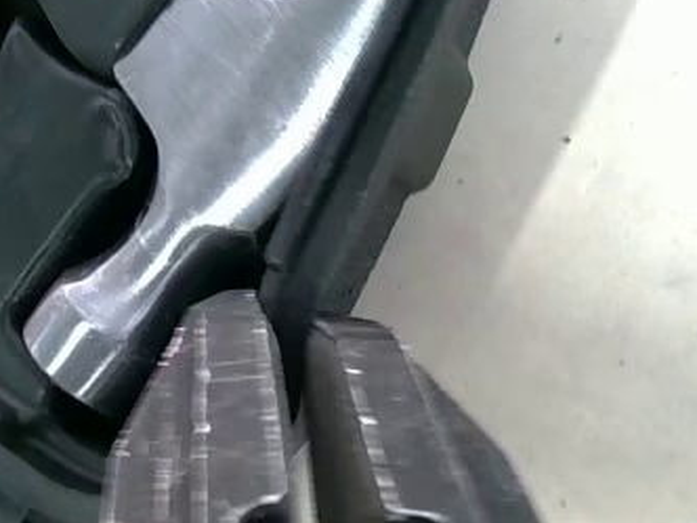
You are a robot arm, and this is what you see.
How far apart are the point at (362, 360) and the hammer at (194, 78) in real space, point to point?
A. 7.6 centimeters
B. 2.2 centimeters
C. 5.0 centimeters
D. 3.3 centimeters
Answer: C. 5.0 centimeters
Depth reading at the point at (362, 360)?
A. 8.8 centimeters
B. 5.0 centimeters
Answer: A. 8.8 centimeters
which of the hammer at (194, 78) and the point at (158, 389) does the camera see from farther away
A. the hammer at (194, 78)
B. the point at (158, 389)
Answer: A. the hammer at (194, 78)
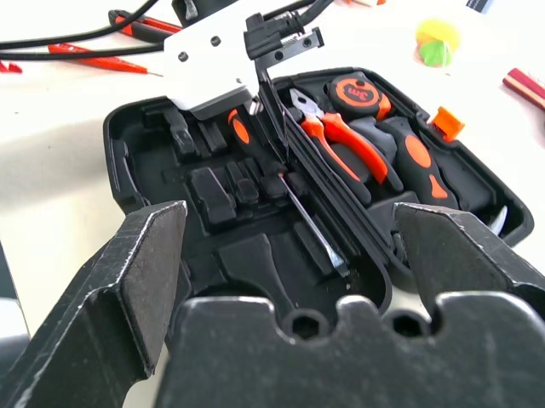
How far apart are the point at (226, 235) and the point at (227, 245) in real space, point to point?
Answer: 0.9 centimeters
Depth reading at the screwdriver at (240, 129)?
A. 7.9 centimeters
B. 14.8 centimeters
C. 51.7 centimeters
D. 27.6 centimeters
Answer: D. 27.6 centimeters
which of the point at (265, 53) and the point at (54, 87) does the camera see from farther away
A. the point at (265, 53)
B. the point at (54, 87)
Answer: B. the point at (54, 87)
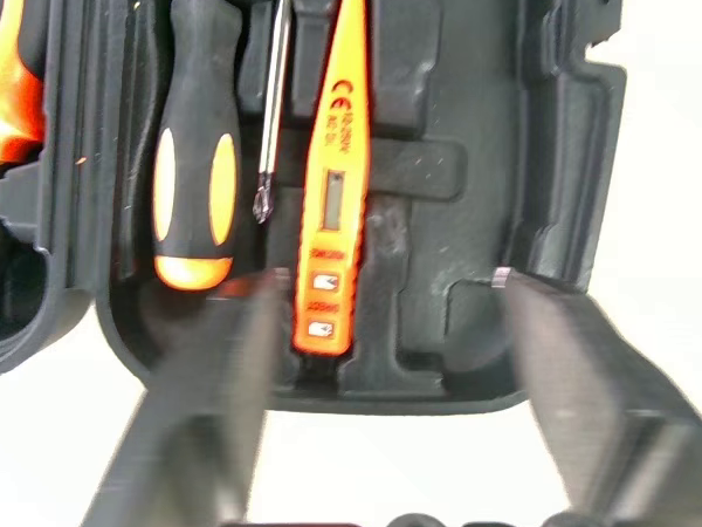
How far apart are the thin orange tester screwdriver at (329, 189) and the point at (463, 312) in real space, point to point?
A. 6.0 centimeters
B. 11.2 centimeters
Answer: A. 6.0 centimeters
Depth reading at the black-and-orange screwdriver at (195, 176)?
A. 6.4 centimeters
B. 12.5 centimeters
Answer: B. 12.5 centimeters
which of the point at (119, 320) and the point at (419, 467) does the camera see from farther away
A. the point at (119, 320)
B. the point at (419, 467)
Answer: B. the point at (419, 467)
